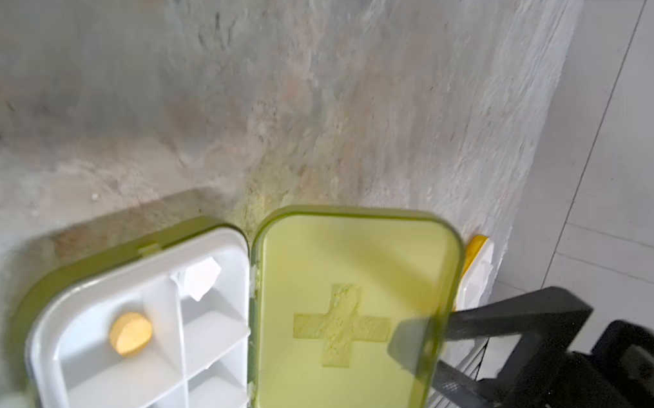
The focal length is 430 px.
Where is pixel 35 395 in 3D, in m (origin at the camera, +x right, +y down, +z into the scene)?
(-0.066, 0.041, 0.087)

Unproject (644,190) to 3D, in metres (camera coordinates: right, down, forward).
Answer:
(0.334, -0.010, 0.517)

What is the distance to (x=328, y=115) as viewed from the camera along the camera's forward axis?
16.6 cm

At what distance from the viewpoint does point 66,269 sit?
0.092m

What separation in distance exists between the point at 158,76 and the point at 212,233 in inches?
1.63

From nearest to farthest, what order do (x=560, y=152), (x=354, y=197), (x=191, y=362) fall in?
1. (x=191, y=362)
2. (x=354, y=197)
3. (x=560, y=152)

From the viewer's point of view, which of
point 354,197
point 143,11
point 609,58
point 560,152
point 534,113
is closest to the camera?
point 143,11

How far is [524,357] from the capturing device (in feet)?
0.650

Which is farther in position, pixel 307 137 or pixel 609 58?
pixel 609 58

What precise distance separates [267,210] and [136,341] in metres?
0.060

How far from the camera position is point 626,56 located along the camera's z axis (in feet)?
1.670

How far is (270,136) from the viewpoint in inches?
5.59

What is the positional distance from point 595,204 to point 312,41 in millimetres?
505

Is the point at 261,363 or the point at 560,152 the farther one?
the point at 560,152

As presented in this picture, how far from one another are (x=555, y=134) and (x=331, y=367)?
1.582 feet

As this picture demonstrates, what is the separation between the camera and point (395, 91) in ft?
0.673

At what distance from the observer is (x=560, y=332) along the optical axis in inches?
7.56

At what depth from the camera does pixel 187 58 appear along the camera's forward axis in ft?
0.355

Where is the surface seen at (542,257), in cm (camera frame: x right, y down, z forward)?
(26.4, 6.7, 58.2)

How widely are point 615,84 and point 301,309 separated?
49.8cm

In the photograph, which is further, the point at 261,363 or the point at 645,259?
the point at 645,259

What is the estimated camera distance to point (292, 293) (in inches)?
6.17

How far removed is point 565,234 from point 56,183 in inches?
23.11
